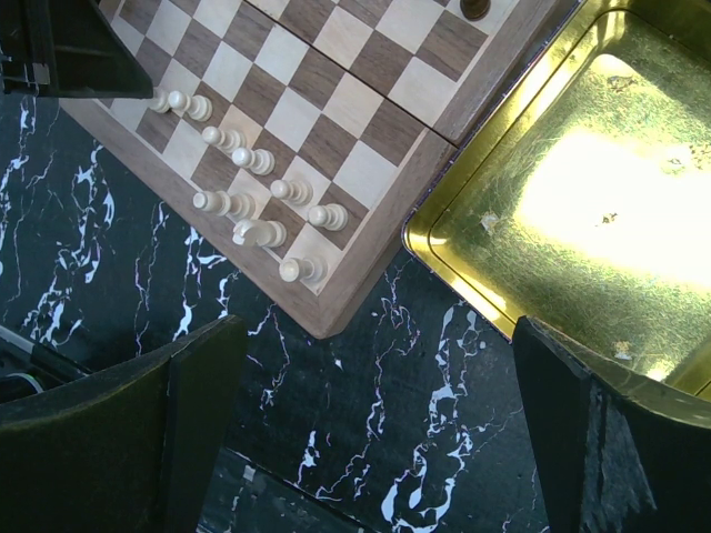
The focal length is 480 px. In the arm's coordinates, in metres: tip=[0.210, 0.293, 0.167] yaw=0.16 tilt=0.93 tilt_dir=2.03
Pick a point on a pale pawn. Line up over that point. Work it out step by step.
Pale pawn: pixel (327, 215)
Going straight down, the gripper lands at: (476, 301)
Gap right in the picture ≈ -0.075 m
Gap up in the picture ≈ 0.050 m
Picture right, in the arm's axes = (cos(yaw), sin(yaw)) = (cos(0.16), sin(0.16)) = (0.987, 0.159)
Picture up, in the arm's axes = (-sin(yaw), cos(yaw)) = (-0.159, 0.987)
Move = gap right × picture right + gap up × picture up = -0.075 × (0.987, 0.159) + 0.050 × (-0.159, 0.987) = (-0.082, 0.037) m
Target = tip + move = (0.210, 0.293) + (-0.082, 0.037) = (0.128, 0.330) m
Length of the move = √((-0.082)² + 0.037²) = 0.090 m
Lined up to begin with (within 0.02 m)? 0.090 ≥ 0.02, so no
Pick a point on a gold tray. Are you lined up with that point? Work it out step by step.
Gold tray: pixel (644, 211)
Going straight down, the gripper lands at: (476, 301)
Gap right in the picture ≈ 0.091 m
Gap up in the picture ≈ 0.049 m
Picture right, in the arm's axes = (cos(yaw), sin(yaw)) = (cos(0.16), sin(0.16)) = (0.987, 0.159)
Picture up, in the arm's axes = (-sin(yaw), cos(yaw)) = (-0.159, 0.987)
Move = gap right × picture right + gap up × picture up = 0.091 × (0.987, 0.159) + 0.049 × (-0.159, 0.987) = (0.082, 0.063) m
Target = tip + move = (0.210, 0.293) + (0.082, 0.063) = (0.292, 0.356) m
Length of the move = √(0.082² + 0.063²) = 0.103 m
Lined up (within 0.02 m)? 0.103 ≥ 0.02, so no
